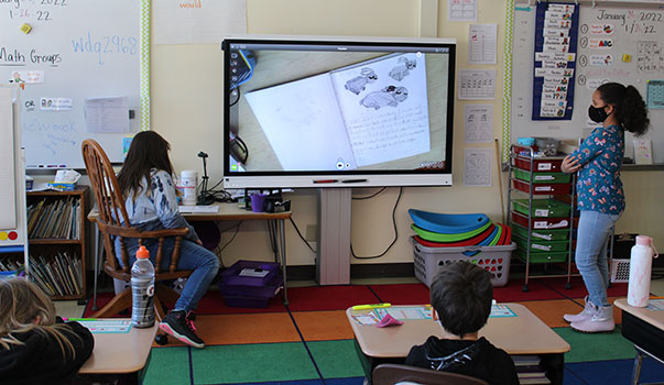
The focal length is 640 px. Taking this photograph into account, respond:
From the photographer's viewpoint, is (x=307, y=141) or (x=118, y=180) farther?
(x=307, y=141)

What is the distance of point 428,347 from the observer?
5.85ft

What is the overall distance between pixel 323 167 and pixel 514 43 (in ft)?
5.64

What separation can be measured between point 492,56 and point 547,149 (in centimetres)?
79

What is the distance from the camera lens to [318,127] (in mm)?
4316

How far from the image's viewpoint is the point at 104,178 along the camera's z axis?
3.32 meters

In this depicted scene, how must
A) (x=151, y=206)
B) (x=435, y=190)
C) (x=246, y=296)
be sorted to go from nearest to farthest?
(x=151, y=206) → (x=246, y=296) → (x=435, y=190)

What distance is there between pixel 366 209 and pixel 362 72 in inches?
40.3

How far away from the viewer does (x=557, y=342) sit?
81.7 inches

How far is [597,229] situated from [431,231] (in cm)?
122

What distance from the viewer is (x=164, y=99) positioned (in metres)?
4.34

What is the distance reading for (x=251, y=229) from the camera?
4.59 meters

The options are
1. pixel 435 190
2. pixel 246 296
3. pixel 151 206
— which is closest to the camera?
pixel 151 206

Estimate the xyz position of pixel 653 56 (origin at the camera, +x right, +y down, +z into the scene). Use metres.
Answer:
(2.47, -1.04, 4.92)

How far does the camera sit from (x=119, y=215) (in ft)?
11.4

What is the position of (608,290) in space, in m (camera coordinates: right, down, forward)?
(1.95, 0.69, 4.52)

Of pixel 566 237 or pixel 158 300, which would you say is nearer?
pixel 158 300

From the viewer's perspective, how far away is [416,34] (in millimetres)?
4578

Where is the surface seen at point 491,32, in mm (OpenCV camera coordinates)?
(1164, -1168, 4672)

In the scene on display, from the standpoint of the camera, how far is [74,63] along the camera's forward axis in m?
4.16

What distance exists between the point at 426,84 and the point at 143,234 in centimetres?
220

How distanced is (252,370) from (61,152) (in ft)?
6.81

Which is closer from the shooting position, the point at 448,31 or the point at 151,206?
the point at 151,206
